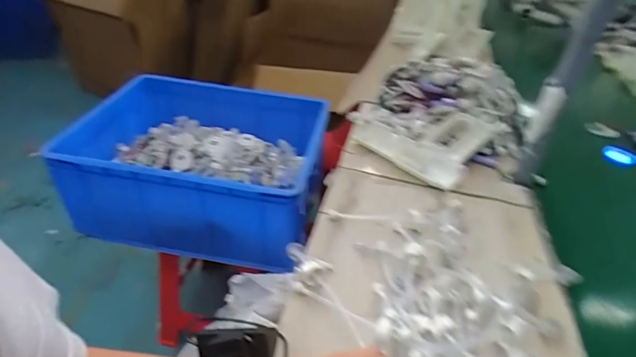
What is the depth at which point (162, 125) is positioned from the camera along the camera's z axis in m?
1.07

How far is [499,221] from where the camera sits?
636 millimetres

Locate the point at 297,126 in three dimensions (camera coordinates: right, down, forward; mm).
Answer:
(-54, -137, 1069)

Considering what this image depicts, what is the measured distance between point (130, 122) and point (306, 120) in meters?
0.45

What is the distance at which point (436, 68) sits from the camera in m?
0.88

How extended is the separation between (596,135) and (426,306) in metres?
0.73

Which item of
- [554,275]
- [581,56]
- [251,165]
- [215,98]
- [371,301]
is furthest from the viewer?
[215,98]

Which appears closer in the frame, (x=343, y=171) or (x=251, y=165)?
(x=343, y=171)

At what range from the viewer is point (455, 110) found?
796 millimetres

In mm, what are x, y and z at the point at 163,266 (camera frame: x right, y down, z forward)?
(-432, 245, 1129)

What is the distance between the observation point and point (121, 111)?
1023 millimetres

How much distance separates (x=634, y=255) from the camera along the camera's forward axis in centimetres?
95.5

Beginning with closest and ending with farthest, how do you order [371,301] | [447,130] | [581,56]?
[371,301], [581,56], [447,130]

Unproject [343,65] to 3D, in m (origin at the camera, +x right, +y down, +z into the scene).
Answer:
(0.125, -0.556, 1.992)

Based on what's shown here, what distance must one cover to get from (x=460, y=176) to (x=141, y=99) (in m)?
0.78

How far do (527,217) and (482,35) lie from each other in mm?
817

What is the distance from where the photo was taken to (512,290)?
1.714 feet

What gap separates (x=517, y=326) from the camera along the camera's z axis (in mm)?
443

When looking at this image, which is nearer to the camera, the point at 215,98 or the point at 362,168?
the point at 362,168

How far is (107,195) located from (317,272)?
0.54m

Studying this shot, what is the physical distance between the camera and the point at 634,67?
144.8cm

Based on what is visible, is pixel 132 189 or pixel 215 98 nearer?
pixel 132 189

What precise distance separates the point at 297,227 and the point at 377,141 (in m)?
0.23
